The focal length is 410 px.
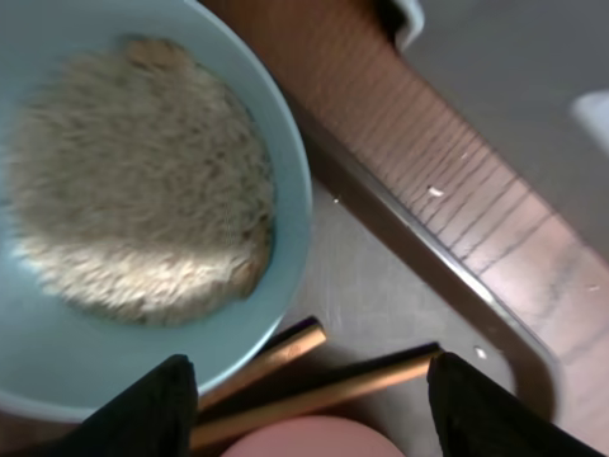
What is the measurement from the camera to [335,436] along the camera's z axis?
0.158m

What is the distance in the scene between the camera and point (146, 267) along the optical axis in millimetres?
144

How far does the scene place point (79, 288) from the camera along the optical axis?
0.144 meters

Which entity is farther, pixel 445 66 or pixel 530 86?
pixel 445 66

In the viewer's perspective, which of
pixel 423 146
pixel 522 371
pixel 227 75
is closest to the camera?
pixel 227 75

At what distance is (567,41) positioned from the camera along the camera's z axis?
83 mm

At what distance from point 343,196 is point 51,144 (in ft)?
0.347

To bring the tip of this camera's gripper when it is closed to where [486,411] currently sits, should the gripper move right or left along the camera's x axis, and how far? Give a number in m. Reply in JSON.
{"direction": "right", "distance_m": 0.030}

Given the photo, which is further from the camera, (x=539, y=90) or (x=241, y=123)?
(x=241, y=123)

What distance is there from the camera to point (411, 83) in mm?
149

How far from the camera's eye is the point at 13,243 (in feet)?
0.451

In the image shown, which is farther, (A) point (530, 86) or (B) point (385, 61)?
(B) point (385, 61)

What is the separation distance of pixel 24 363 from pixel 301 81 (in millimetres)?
126

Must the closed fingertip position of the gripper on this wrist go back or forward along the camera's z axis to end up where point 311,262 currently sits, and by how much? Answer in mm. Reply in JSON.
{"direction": "forward", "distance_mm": 68}

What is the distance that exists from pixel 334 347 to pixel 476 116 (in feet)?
0.347

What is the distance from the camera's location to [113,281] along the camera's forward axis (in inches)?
5.68

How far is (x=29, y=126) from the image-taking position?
14.3 cm

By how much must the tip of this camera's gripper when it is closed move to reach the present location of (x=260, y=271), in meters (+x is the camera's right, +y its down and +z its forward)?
(-0.014, -0.020, 0.041)

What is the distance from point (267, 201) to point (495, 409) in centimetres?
9.1

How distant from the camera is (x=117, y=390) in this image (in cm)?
12.5

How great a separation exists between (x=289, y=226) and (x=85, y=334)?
3.22 inches

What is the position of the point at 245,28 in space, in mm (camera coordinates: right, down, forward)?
(-20, -68, 140)

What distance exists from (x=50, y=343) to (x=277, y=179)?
0.090m

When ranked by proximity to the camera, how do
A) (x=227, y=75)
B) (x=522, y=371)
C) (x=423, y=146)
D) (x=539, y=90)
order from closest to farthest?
(x=539, y=90)
(x=227, y=75)
(x=423, y=146)
(x=522, y=371)

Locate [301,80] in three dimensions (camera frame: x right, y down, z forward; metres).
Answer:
(-0.001, -0.052, 0.145)

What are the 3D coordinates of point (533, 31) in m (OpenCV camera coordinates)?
(0.049, -0.043, 0.088)

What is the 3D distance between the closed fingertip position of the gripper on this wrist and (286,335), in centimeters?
7.6
